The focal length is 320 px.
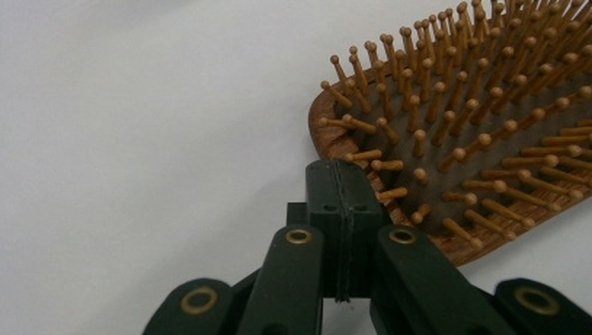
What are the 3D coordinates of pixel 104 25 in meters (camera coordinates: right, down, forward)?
(-0.116, -0.085, 0.190)

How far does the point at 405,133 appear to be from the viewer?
101 mm

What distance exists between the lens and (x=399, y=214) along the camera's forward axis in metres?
0.092

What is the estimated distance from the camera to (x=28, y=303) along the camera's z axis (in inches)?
4.39

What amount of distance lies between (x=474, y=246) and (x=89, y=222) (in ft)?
0.446

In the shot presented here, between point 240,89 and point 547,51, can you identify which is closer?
point 547,51

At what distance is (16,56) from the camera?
0.599 feet

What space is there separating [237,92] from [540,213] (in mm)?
126

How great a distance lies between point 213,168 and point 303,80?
0.060 metres

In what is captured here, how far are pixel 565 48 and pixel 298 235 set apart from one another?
10.4cm

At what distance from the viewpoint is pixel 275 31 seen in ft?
0.567

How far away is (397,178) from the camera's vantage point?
96 mm

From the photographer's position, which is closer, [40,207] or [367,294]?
[367,294]

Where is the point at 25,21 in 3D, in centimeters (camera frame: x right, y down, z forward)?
(-17.0, -9.2, 20.0)

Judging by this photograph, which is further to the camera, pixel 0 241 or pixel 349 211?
pixel 0 241

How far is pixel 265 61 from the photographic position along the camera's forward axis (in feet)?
0.529

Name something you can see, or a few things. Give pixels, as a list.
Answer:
- hairbrush [485, 131]

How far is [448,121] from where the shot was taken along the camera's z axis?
3.64 inches
